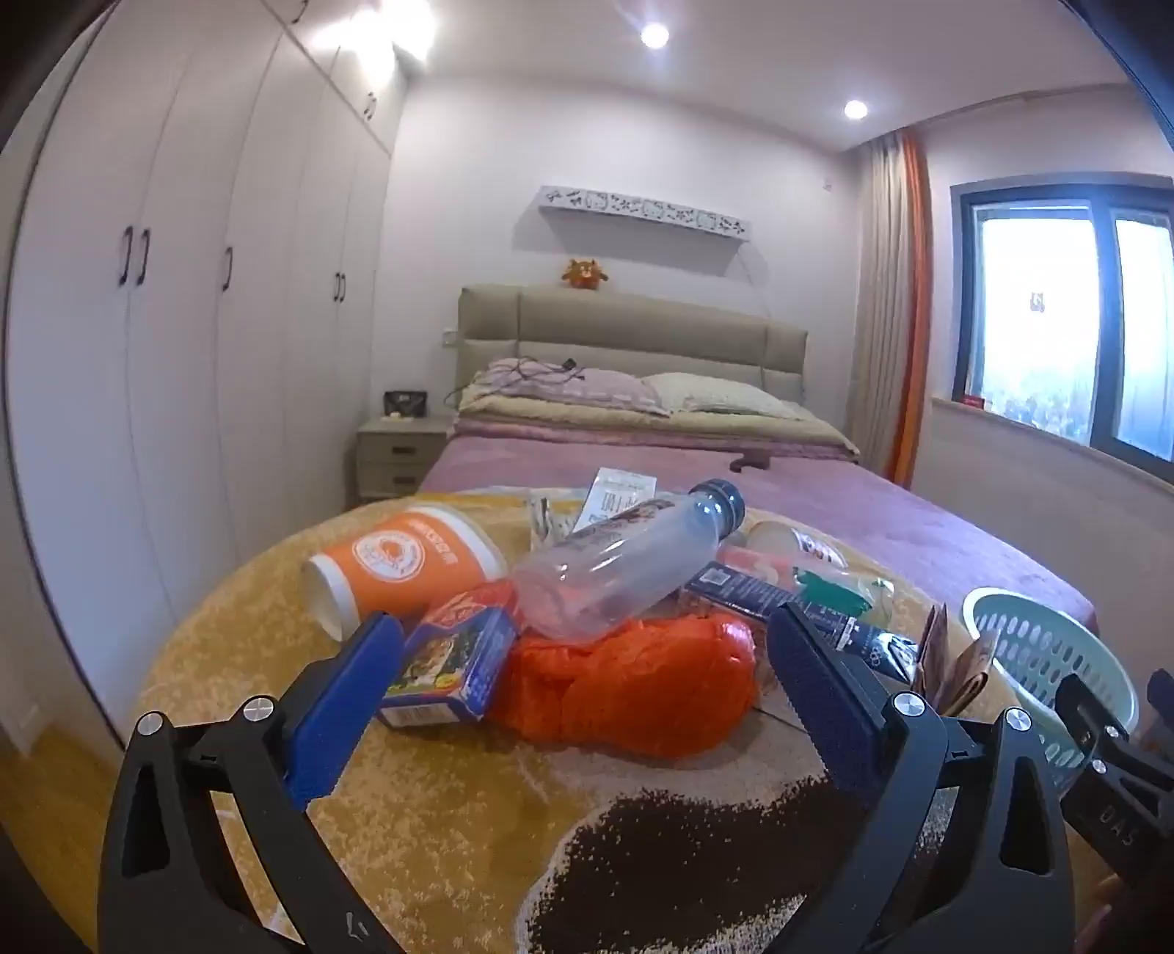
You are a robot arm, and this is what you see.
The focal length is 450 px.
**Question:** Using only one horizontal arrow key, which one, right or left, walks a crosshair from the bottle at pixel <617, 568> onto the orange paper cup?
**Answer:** left

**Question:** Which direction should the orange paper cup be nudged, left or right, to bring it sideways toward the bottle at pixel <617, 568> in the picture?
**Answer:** right

